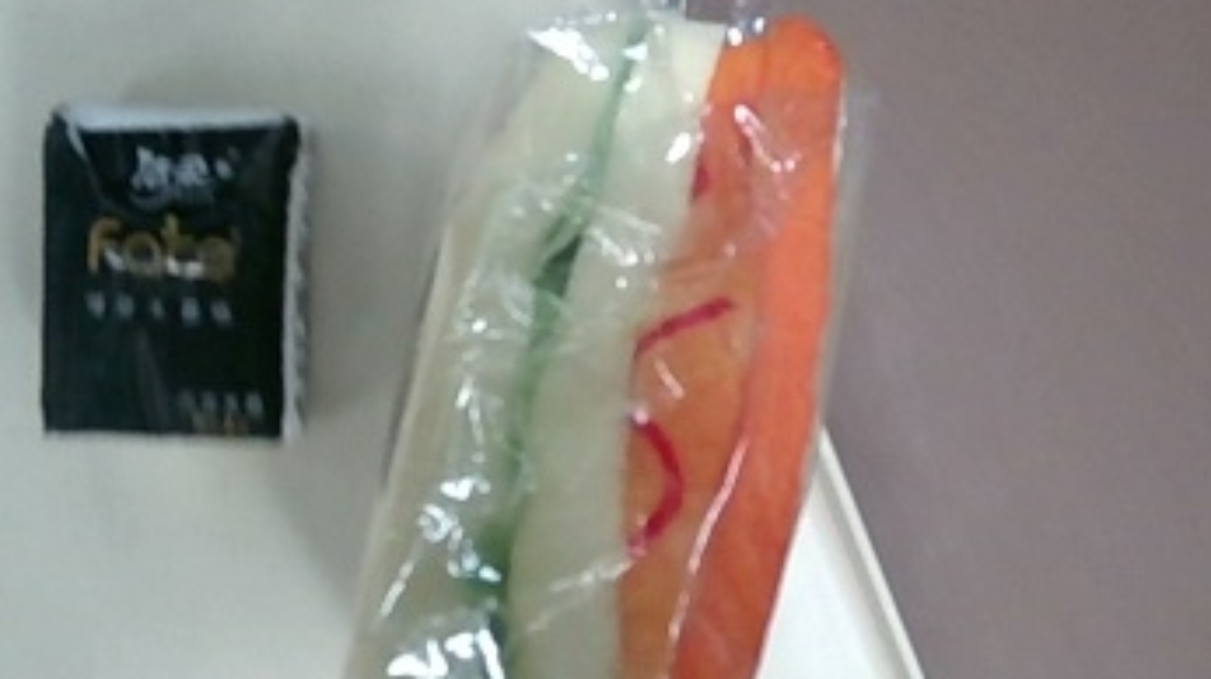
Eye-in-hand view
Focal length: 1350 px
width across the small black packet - 54 mm
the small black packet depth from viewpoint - 290 mm
